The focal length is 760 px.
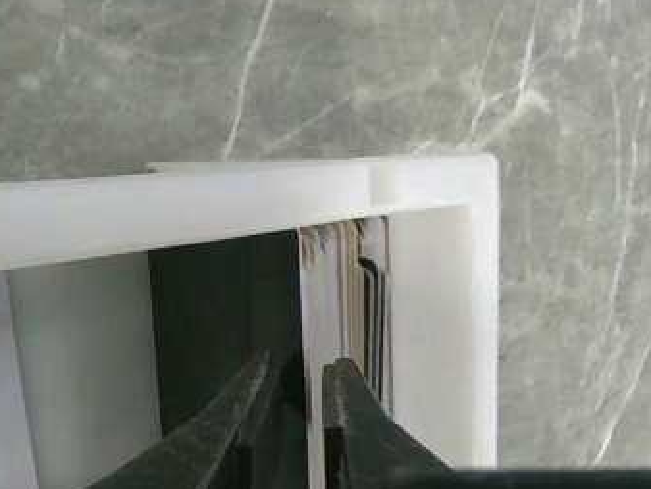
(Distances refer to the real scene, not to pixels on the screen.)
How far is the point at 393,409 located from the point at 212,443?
0.252ft

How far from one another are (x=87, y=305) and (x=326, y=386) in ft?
0.264

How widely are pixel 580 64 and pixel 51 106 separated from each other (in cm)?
22.7

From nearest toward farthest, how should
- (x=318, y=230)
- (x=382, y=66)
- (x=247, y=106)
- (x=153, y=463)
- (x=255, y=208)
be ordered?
1. (x=153, y=463)
2. (x=255, y=208)
3. (x=318, y=230)
4. (x=247, y=106)
5. (x=382, y=66)

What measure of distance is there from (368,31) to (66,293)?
0.123 m

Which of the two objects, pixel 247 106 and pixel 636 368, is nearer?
pixel 247 106

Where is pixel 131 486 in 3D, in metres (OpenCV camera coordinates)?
(-0.022, 0.027, 0.084)

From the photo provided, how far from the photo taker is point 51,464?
17.9 cm

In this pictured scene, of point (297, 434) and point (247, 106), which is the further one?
point (247, 106)

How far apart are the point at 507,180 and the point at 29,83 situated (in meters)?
0.182

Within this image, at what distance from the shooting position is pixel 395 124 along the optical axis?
9.83 inches

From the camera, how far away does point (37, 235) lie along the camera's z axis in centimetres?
10.1

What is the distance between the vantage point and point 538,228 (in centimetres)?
30.9

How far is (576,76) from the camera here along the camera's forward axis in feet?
1.044

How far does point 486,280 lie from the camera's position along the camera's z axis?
0.162 metres

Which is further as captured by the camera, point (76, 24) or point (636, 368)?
point (636, 368)

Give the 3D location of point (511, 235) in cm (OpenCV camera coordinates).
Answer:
(7.3, -0.3, 29.7)

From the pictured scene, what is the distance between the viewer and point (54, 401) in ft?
0.586

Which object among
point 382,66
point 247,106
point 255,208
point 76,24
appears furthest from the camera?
point 382,66

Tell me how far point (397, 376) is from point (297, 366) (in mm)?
26

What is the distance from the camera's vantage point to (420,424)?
6.55 inches

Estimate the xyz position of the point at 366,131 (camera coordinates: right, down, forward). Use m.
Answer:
(0.013, -0.035, 0.242)

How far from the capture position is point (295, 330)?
15.3 cm
